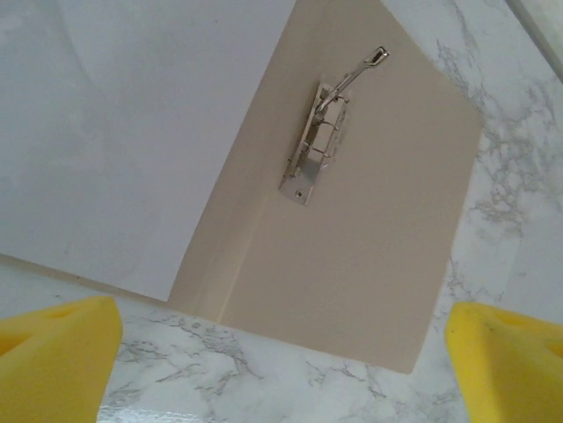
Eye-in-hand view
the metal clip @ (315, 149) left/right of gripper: right
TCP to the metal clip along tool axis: 19cm
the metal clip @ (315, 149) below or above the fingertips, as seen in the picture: above
